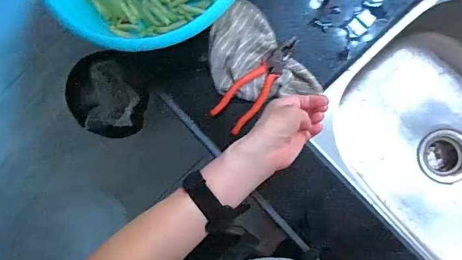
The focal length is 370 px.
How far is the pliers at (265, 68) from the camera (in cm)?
58.2
